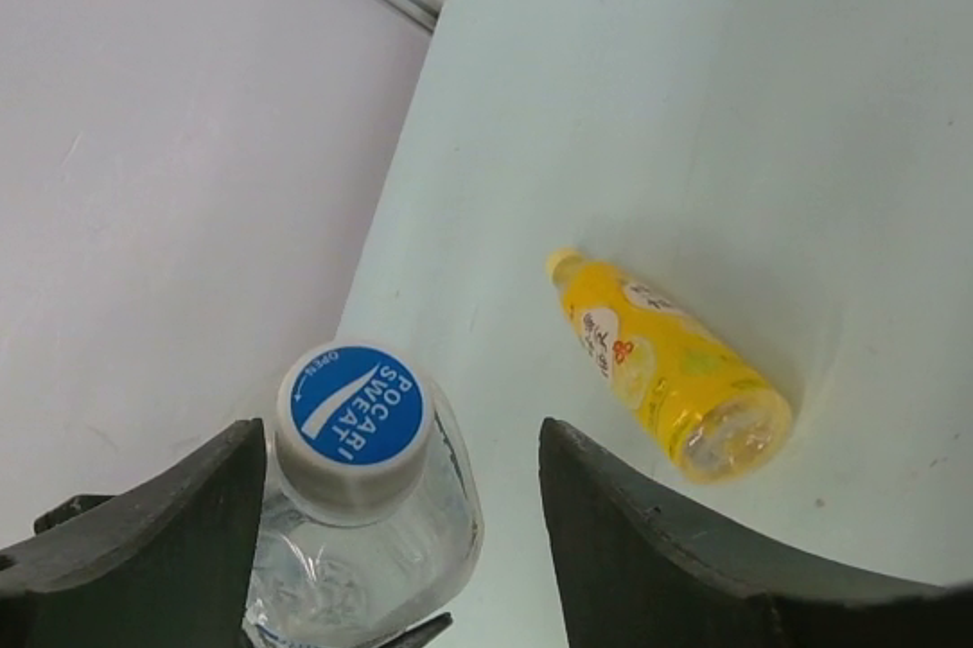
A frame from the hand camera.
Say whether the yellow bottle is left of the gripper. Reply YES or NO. NO
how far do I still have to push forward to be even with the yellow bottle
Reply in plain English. Close to 13 cm.
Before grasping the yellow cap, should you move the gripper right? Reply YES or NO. YES
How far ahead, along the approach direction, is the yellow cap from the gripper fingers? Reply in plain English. 31 cm more.
